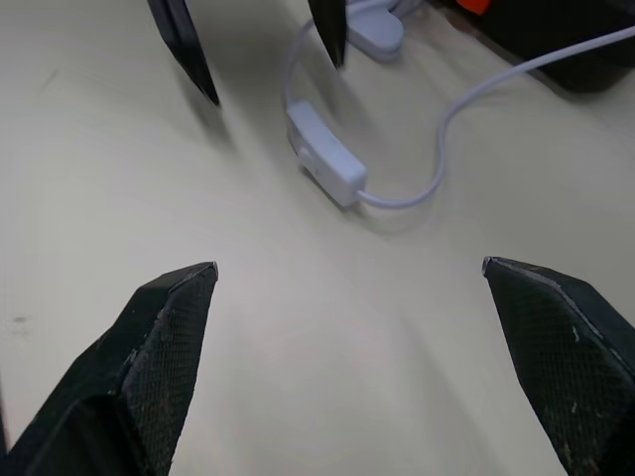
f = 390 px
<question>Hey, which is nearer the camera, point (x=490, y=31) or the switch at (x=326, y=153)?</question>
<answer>switch at (x=326, y=153)</answer>
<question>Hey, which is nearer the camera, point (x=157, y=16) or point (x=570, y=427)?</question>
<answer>point (x=570, y=427)</answer>
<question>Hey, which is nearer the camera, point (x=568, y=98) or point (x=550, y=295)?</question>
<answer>point (x=550, y=295)</answer>
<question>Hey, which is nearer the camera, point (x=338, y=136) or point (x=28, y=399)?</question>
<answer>point (x=28, y=399)</answer>
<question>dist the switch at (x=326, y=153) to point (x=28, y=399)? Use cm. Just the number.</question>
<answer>16.0</answer>
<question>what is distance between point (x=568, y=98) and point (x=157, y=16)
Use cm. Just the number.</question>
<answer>28.5</answer>
